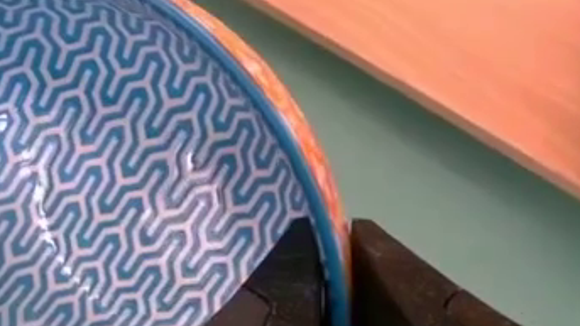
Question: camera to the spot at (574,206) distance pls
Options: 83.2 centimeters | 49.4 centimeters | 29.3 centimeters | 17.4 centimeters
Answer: 29.3 centimeters

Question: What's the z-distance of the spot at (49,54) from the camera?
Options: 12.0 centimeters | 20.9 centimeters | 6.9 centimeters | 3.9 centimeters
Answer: 12.0 centimeters

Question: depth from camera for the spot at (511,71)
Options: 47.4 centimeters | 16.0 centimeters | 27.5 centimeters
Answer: 27.5 centimeters

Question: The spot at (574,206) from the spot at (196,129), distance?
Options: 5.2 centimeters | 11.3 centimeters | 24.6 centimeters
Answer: 24.6 centimeters

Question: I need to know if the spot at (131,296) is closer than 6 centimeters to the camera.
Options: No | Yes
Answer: No

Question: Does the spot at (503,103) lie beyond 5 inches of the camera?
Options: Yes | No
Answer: Yes

